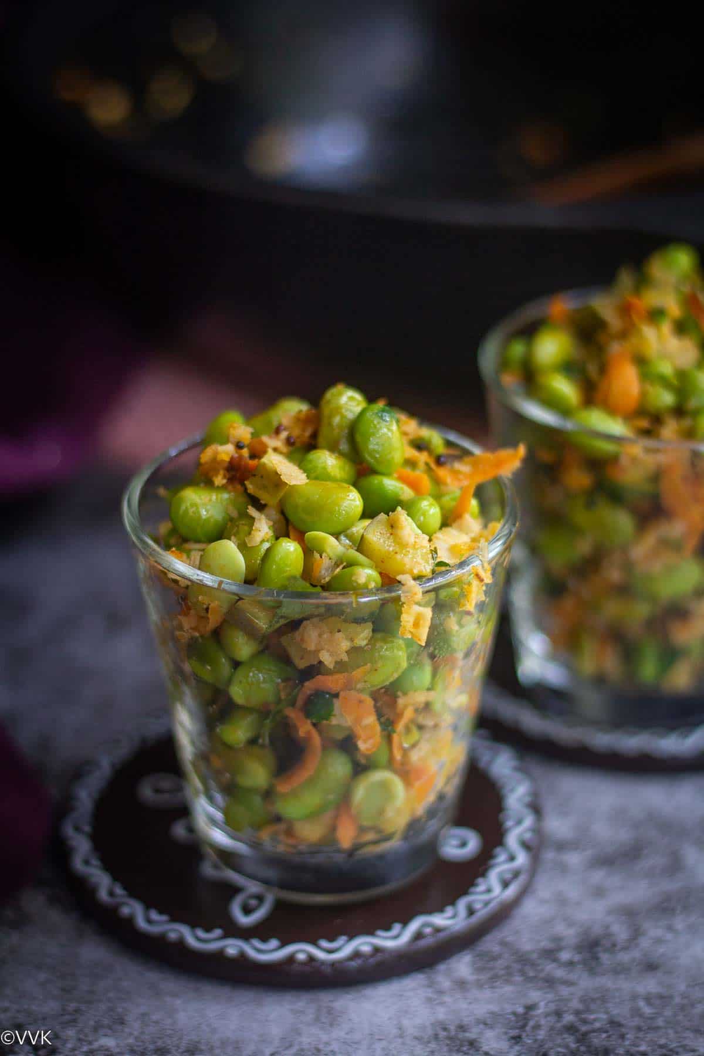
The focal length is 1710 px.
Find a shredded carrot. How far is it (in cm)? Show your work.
Position in the image: (480, 467)
Edges: (437, 479), (524, 455)
Size in the image = sqrt((524 - 437)^2 + (479 - 455)^2) = 90 px
Real size: about 1.7 cm
Distance = focal length * real size / size in the image = 1710 * 1.7 / 90 = 32.3 cm
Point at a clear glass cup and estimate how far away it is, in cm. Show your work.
Position in the image: (351, 776)
Edges: (183, 443), (408, 881)
Size in the image = sqrt((408 - 183)^2 + (881 - 443)^2) = 492 px
Real size: about 9.0 cm
Distance = focal length * real size / size in the image = 1710 * 9.0 / 492 = 31.3 cm
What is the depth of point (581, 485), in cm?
36.6
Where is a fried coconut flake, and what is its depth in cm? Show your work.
Position in the image: (324, 641)
Edges: (286, 649), (371, 630)
Size in the image = sqrt((371 - 286)^2 + (649 - 630)^2) = 87 px
Real size: about 1.5 cm
Distance = focal length * real size / size in the image = 1710 * 1.5 / 87 = 29.5 cm
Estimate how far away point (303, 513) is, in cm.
30.0
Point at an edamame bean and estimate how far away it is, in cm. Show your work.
Position in the image: (318, 788)
Edges: (282, 816), (349, 758)
Size in the image = sqrt((349 - 282)^2 + (816 - 758)^2) = 89 px
Real size: about 1.6 cm
Distance = focal length * real size / size in the image = 1710 * 1.6 / 89 = 30.7 cm
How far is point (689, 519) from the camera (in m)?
0.36
